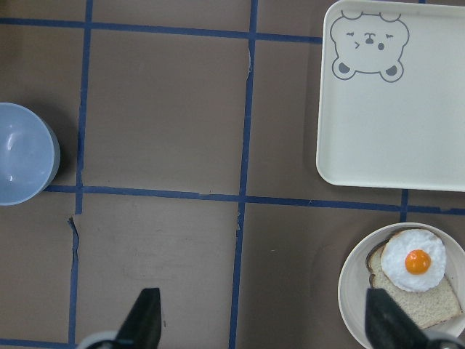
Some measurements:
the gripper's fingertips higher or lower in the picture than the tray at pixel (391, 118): lower
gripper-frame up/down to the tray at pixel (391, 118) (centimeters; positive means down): -10.6
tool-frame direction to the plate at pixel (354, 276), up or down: down
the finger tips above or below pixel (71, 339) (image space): above
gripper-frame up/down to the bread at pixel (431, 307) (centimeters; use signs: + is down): 16.5
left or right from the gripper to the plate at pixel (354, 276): right
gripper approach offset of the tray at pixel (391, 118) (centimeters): 34.8
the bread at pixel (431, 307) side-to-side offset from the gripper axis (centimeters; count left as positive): -27.1
